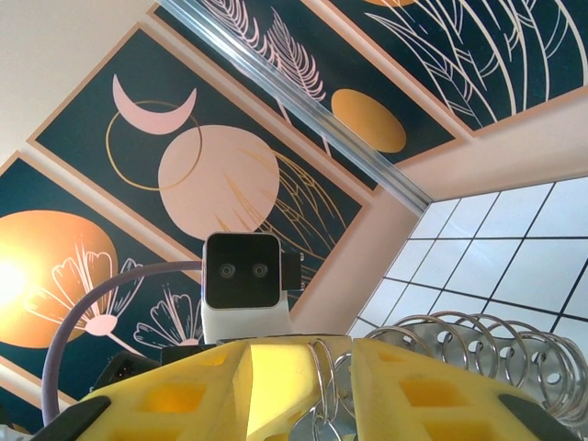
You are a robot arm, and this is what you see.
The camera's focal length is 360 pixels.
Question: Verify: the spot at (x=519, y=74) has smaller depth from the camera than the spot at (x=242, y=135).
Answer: Yes

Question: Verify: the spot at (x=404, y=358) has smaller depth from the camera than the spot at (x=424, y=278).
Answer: Yes

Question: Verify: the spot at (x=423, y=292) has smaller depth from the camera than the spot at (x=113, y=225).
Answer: Yes

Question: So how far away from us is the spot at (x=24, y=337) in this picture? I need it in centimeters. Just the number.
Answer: 66.7

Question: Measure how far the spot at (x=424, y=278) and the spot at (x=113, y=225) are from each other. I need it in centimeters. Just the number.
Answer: 59.8

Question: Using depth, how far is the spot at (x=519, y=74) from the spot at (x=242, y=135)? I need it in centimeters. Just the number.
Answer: 51.8

